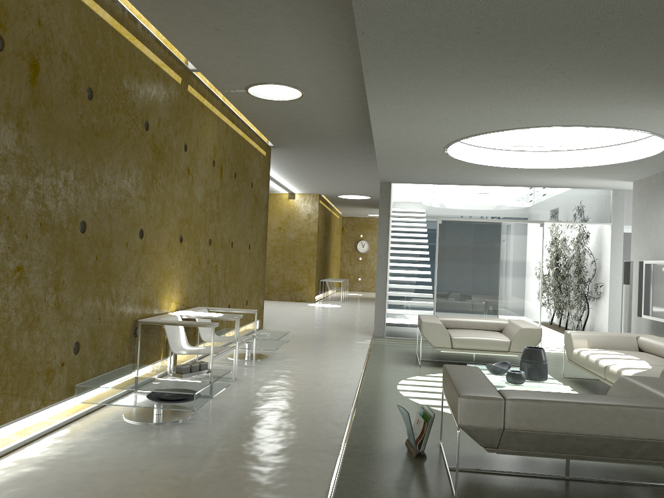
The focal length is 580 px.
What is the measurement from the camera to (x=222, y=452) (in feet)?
12.3

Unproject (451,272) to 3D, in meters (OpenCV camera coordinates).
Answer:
(2.05, 0.41, 9.87)

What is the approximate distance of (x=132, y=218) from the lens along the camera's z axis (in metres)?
5.09

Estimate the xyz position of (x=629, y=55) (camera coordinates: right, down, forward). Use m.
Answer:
(1.94, -1.26, 3.75)

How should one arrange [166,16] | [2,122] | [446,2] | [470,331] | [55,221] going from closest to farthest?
[446,2]
[2,122]
[55,221]
[166,16]
[470,331]

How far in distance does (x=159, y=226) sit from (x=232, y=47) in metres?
1.88

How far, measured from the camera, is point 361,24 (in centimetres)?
345

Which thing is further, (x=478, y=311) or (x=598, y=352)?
(x=478, y=311)

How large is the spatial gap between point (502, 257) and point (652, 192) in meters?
2.50

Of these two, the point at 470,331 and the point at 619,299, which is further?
the point at 619,299

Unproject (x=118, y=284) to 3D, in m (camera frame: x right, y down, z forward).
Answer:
(-1.81, 0.31, 4.88)

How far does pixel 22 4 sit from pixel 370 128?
574cm

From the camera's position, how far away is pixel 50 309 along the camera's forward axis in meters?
3.92

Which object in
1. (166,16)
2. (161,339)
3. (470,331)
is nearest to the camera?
(166,16)

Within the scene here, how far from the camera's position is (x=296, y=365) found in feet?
22.8

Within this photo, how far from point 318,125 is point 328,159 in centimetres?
288

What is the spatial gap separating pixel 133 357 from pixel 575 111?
4.55 m

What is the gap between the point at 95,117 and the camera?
4.40 metres

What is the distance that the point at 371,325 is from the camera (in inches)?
466

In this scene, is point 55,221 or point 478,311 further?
point 478,311

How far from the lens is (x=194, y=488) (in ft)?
10.3

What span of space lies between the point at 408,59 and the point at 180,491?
10.1 feet

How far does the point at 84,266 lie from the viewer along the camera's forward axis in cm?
433
